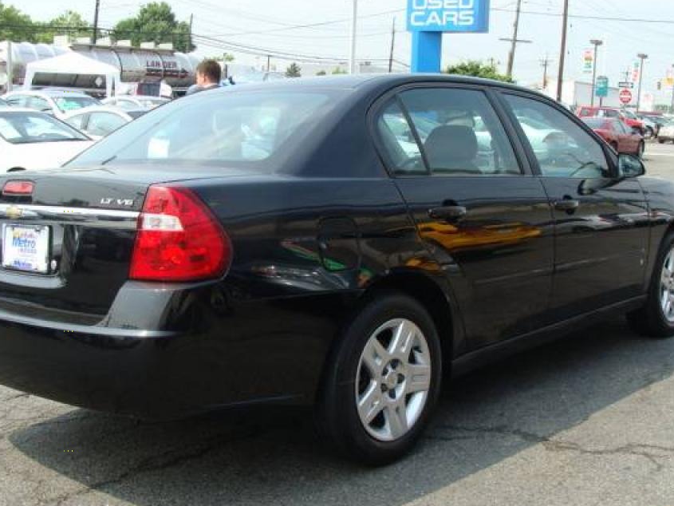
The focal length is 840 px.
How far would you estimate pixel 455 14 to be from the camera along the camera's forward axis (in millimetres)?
23989

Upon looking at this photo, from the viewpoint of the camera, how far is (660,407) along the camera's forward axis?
4235 mm

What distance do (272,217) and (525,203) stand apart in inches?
62.7

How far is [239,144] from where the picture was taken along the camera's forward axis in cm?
356

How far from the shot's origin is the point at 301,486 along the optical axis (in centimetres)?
325

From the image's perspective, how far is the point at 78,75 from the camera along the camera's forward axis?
39.9 metres

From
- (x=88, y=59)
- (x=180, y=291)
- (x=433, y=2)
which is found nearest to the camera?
(x=180, y=291)

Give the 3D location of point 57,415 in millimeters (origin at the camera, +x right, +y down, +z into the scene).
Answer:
(-1334, 773, 3976)

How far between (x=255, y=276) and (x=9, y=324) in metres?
0.95

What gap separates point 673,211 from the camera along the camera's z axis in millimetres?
5428

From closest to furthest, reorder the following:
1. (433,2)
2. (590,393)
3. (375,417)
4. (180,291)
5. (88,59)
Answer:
(180,291) → (375,417) → (590,393) → (433,2) → (88,59)

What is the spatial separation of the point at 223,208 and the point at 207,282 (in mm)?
270

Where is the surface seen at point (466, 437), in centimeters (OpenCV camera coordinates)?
(58, 82, 378)

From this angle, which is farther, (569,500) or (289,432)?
(289,432)

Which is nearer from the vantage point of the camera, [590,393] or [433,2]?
[590,393]

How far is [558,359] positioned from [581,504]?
1.96m

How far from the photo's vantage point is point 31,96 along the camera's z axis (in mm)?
21552

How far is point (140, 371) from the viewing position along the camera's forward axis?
2.76 m

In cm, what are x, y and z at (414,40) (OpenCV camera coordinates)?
(225, -619, 2439)

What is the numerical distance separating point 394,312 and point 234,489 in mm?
925

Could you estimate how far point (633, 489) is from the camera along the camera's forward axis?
3294 millimetres

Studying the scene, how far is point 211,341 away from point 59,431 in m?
1.37
